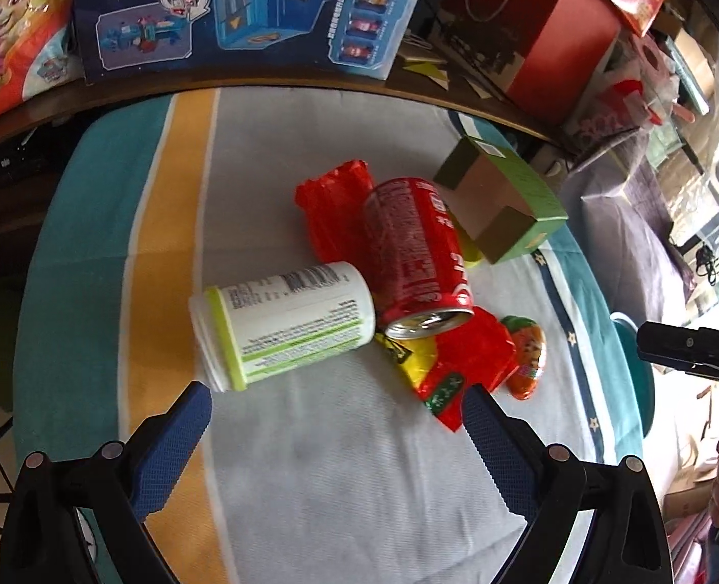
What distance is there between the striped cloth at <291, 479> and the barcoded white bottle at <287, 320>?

Approximately 9.1 centimetres.

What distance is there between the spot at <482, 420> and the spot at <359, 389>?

Approximately 10.4 centimetres.

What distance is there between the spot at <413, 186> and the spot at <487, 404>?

Approximately 14.1 centimetres.

